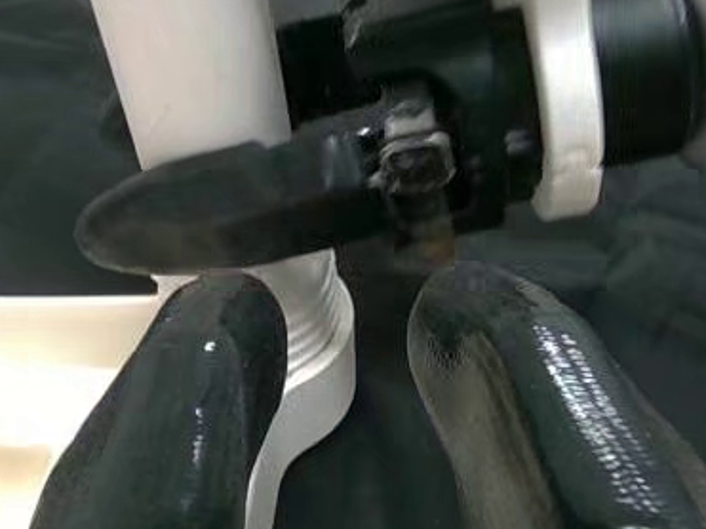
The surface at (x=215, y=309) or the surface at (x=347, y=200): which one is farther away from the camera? surface at (x=347, y=200)
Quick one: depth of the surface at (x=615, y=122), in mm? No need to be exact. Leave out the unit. 162
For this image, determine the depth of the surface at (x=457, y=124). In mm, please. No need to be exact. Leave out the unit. 157
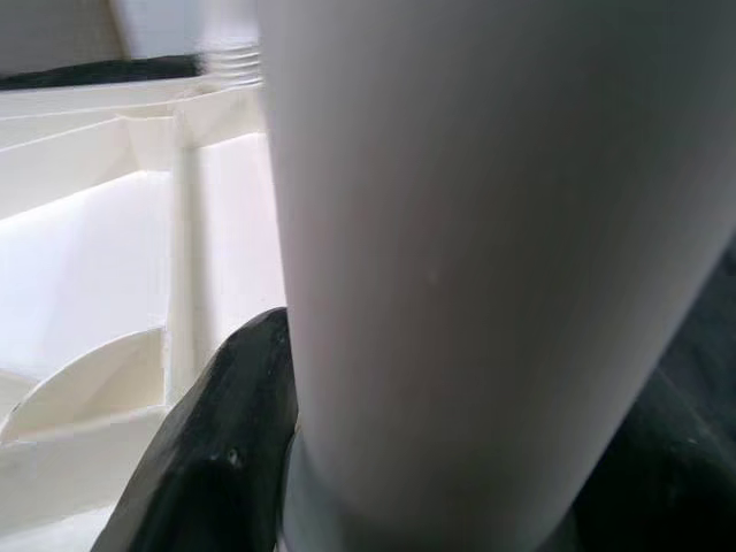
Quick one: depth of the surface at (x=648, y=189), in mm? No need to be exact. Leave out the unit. 45
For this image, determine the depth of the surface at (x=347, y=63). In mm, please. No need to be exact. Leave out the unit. 43
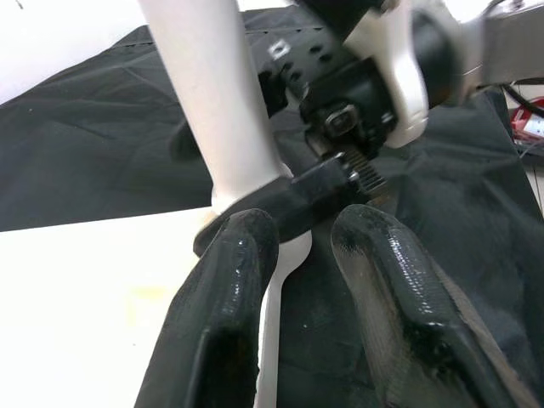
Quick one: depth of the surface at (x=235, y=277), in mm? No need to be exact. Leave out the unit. 66
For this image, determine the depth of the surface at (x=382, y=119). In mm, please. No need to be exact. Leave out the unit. 154
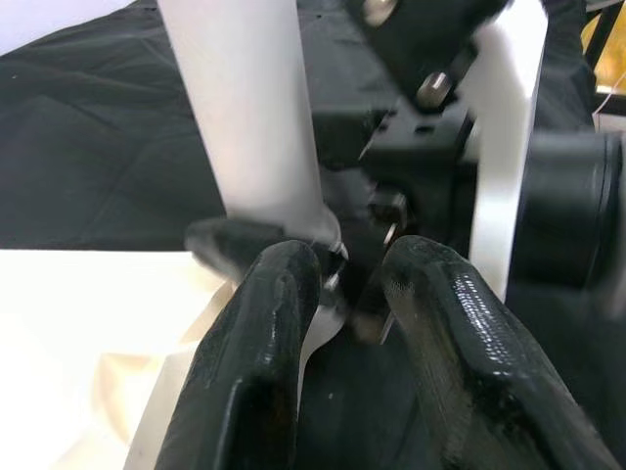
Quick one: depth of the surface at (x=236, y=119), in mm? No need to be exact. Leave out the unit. 130
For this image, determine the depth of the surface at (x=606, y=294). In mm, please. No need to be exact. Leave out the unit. 102
